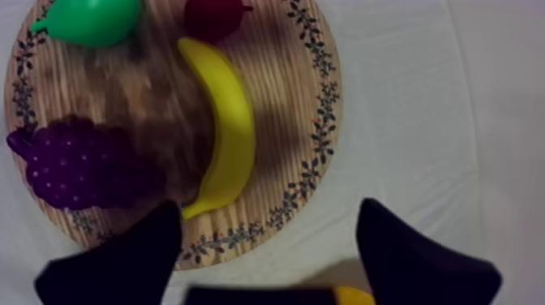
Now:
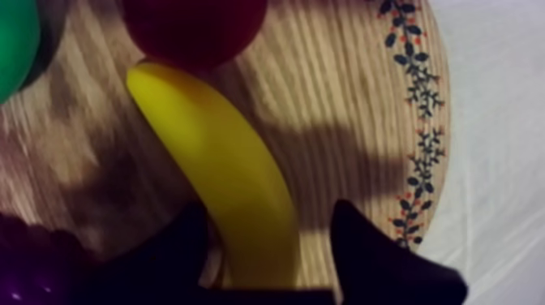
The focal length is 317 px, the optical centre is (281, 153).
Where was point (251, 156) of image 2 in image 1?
[234, 75]
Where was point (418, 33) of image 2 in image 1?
[318, 32]
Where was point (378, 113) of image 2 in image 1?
[297, 71]
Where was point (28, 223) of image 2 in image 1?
[95, 123]
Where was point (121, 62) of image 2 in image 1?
[171, 38]
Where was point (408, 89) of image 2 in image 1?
[313, 60]
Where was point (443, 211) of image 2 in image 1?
[350, 143]
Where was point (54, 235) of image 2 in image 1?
[112, 129]
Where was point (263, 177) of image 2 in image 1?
[239, 84]
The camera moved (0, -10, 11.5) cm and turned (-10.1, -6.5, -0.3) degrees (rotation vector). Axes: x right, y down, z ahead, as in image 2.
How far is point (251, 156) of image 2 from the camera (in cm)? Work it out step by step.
Same point in image 1: (234, 75)
Lens distortion: small
Without the rotation = (234, 75) rotated by (10.1, 6.5, 0.3) degrees = (269, 13)
Shift in y = 13 - 156 = -143 px
Pixels from centre = 13 - 153 = -140 px
Depth = (focal length * move down - pixels from centre * move ahead) / shift = (317 * (-10) - (-140) * 11.5) / (-143) = (-3170 - (-1610)) / (-143) = -1560 / (-143) = 10.9 cm
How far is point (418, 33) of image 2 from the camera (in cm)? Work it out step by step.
Same point in image 1: (318, 32)
Lens distortion: too large to triangulate
Estimated depth ~ 12.8 cm
